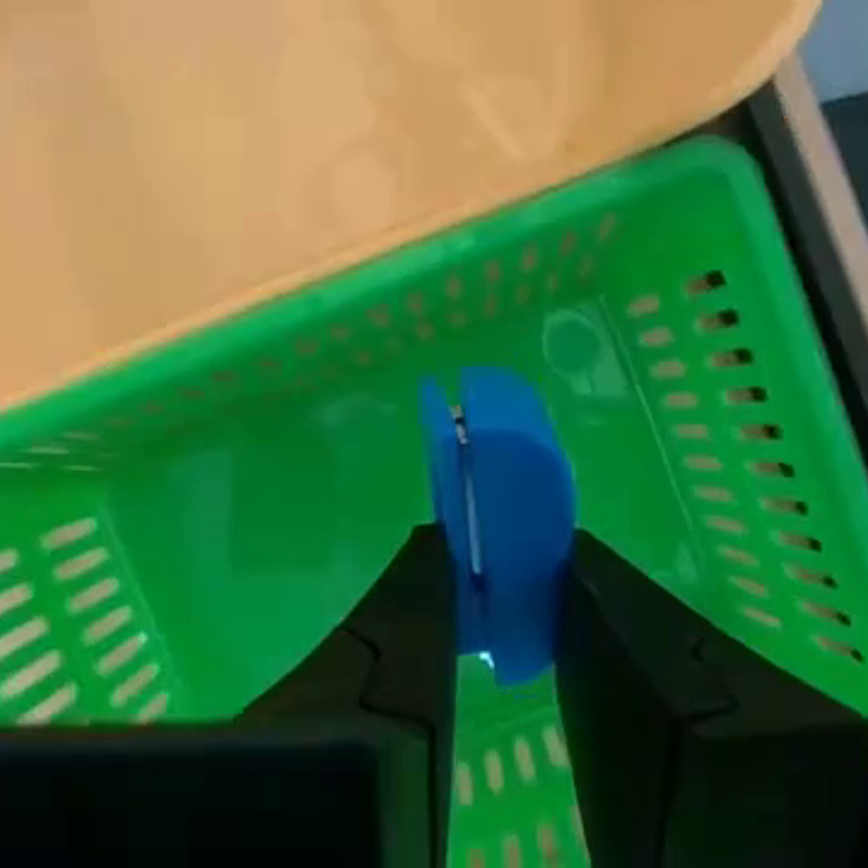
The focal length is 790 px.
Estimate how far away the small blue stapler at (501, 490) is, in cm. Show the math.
True span ~ 3.8 cm
Edge pixels: (487, 367), (524, 681)
Apparent span = sqrt((524 - 487)**2 + (681 - 367)**2) = 316 px
Distance = focal length * true span / apparent span = 790 * 3.8 / 316 = 9.5 cm
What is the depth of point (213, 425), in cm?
16.4
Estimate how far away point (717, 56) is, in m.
0.10
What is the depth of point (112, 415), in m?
0.13
